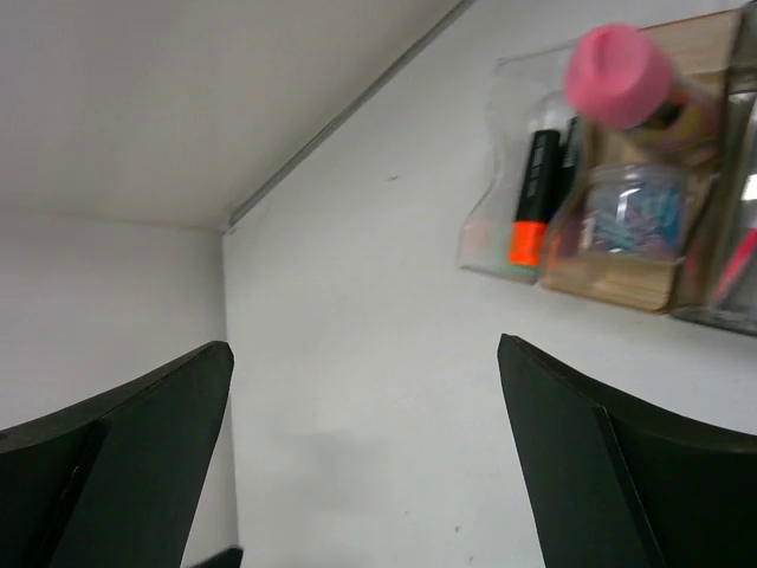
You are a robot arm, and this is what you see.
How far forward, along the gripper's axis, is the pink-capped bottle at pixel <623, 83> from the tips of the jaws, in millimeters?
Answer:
For the fingertips to be even with the pink-capped bottle at pixel <623, 83>, the arm must advance 125 mm.
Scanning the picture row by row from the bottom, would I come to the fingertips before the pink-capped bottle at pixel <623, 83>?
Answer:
Yes.
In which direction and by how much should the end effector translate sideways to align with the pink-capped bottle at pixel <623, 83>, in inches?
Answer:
To be in line with the pink-capped bottle at pixel <623, 83>, the fingertips should slide 4.6 in to the right.
